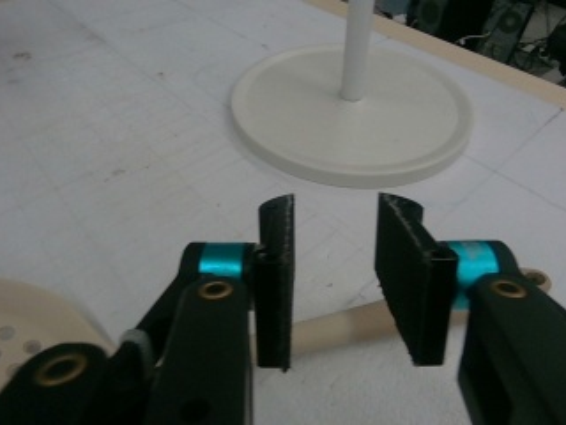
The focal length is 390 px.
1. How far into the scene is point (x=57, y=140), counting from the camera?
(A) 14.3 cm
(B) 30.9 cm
(B)
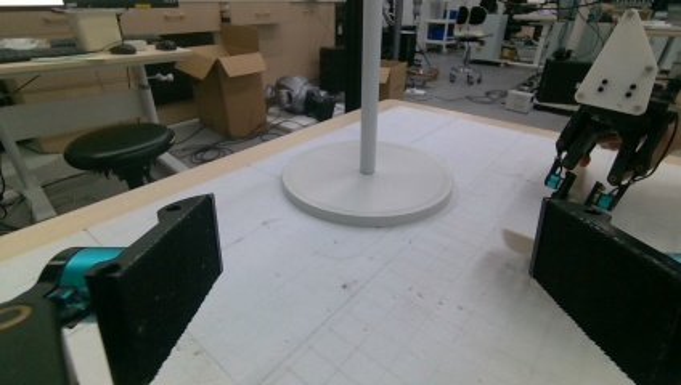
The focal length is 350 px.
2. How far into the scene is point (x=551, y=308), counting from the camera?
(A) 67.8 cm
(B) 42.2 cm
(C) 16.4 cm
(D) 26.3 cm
(D)
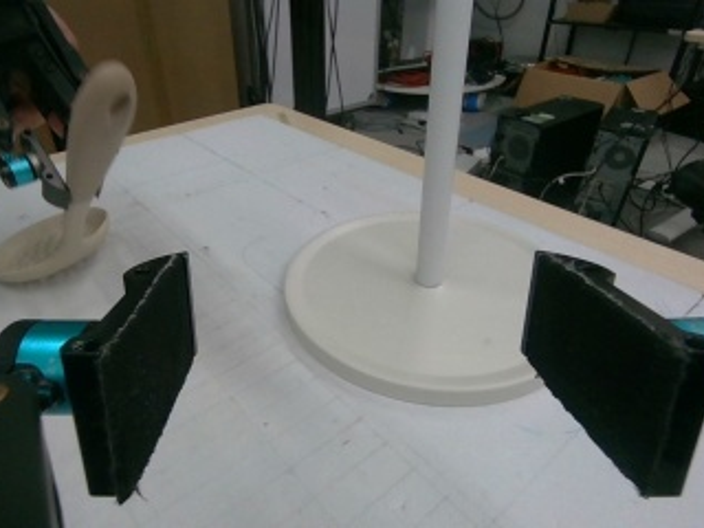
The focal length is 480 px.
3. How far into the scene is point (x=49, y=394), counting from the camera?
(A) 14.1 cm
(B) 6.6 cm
(B)
